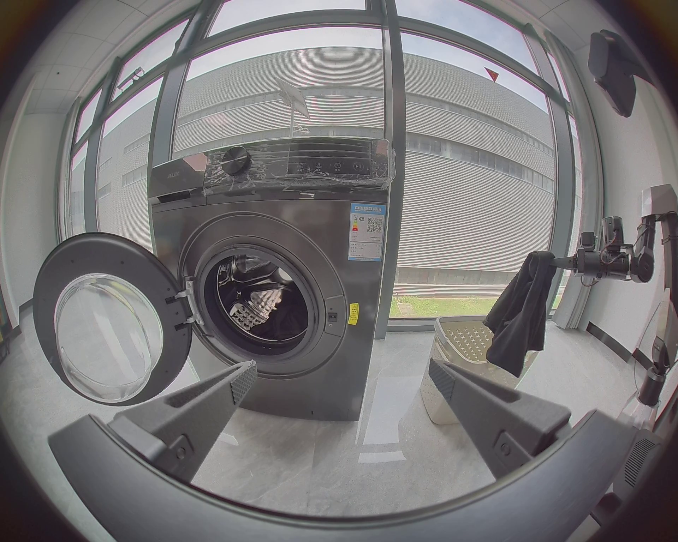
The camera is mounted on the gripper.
- Straight-line distance, the spot at (327, 221) to the spot at (409, 302)? In cm, please.
- 95.3 cm.
- How much is the distance from the spot at (312, 259) to the spot at (219, 240)? In cm, please.
- 21.7 cm.
- the camera and the spot at (327, 221) more than 17 cm apart? Yes or no?
- Yes.
- How far away from the viewer does the spot at (219, 240) sit? In cm, please.
- 36.4 cm.
- How far is the spot at (463, 297) to the spot at (488, 244)? In cm, please.
- 39.4 cm.
